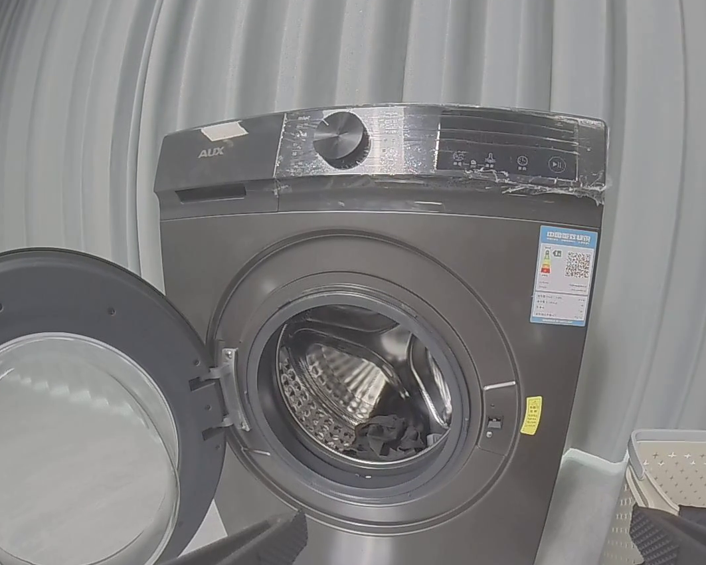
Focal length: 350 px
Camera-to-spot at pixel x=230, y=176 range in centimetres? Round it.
45 cm.
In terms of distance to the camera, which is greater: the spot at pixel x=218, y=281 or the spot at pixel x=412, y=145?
The spot at pixel x=218, y=281.
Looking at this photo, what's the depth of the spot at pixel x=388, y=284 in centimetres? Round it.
42 cm.
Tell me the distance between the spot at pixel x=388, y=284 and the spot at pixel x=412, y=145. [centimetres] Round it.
16 cm.
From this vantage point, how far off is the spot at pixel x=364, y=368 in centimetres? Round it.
52 cm.
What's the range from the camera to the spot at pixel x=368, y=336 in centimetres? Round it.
50 cm.
